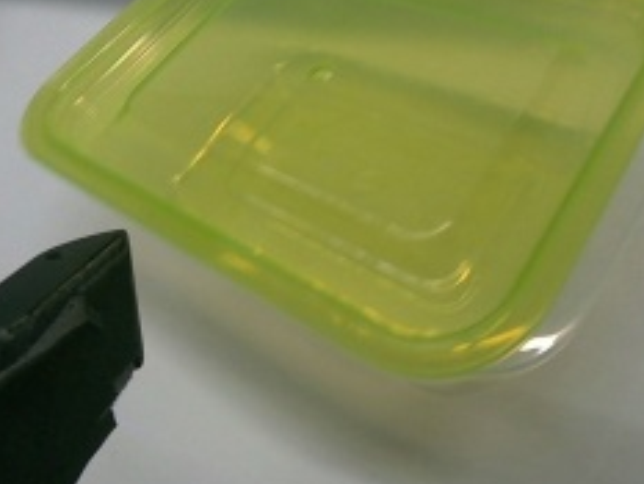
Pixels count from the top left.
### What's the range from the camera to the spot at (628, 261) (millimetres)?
~148 mm

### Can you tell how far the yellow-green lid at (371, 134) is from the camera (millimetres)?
~194 mm

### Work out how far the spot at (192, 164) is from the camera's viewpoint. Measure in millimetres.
~209 mm

